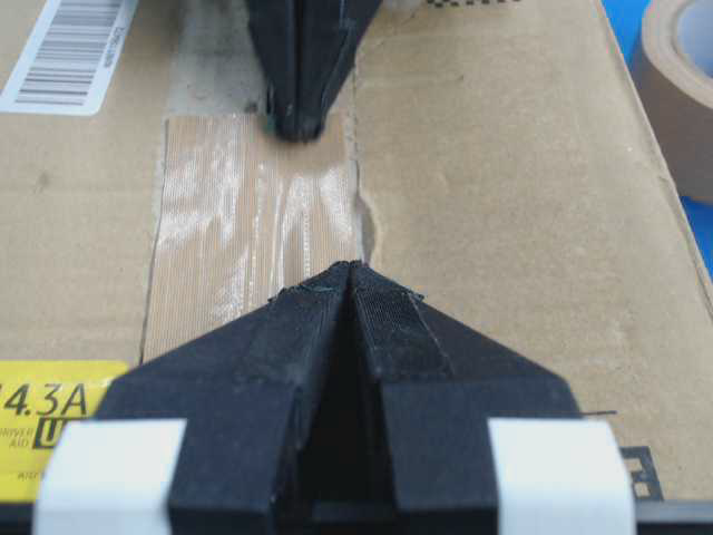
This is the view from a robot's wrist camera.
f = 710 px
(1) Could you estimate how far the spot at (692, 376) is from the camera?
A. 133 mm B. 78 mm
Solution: A
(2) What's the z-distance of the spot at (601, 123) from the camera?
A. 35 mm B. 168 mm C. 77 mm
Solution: B
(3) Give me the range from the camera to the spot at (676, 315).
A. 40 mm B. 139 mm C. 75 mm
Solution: B
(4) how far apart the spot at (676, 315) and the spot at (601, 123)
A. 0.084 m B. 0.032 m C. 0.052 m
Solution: C
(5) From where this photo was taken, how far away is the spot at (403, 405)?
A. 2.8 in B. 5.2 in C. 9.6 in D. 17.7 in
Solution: A
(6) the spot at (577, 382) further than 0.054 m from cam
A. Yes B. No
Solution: A
